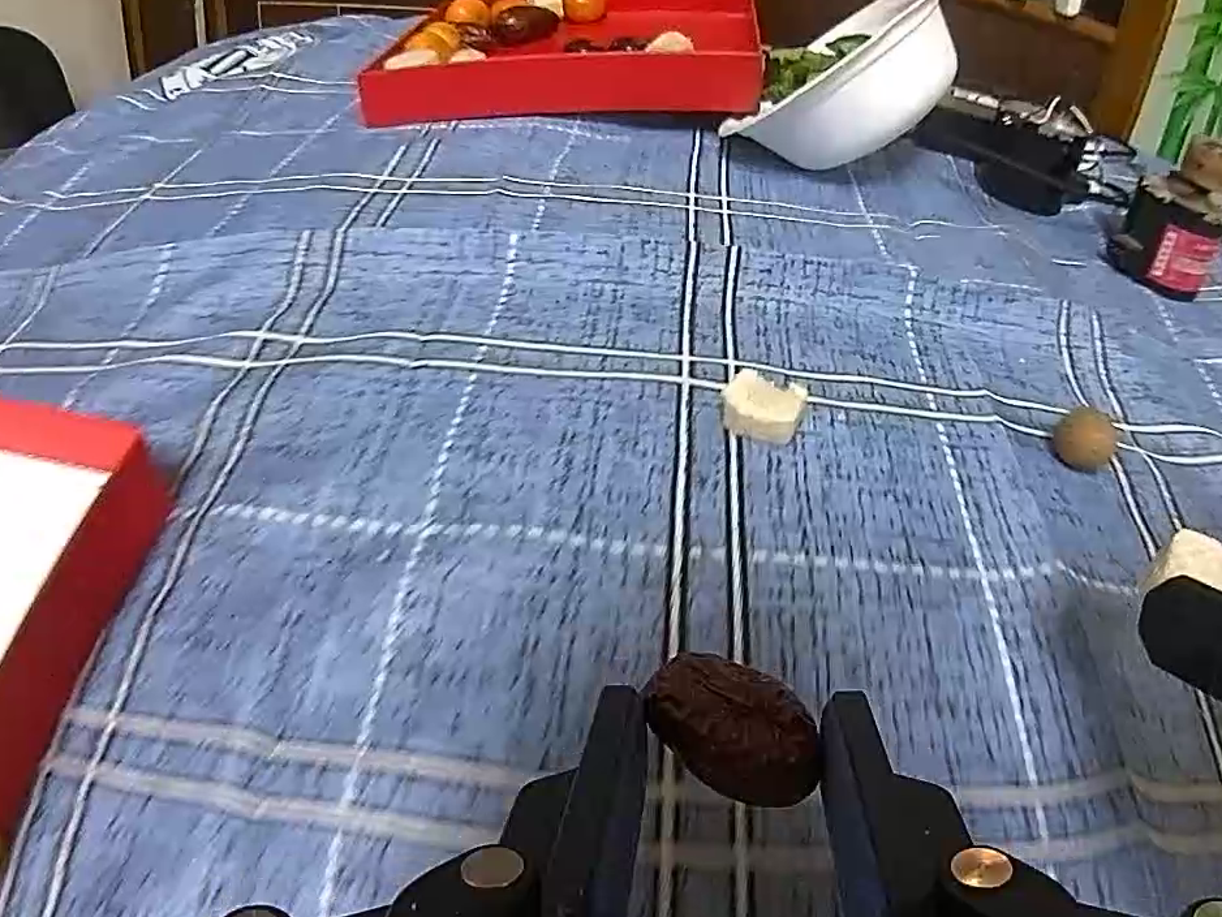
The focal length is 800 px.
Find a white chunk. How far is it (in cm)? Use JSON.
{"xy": [765, 409], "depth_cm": 23.9}
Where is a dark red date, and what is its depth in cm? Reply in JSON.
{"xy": [732, 744], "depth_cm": 11.4}
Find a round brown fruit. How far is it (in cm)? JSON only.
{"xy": [1087, 438], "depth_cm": 24.9}
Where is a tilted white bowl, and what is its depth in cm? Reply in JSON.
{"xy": [869, 90], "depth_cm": 33.2}
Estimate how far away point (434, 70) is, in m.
0.377
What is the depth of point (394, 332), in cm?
25.9
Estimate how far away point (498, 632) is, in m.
0.186
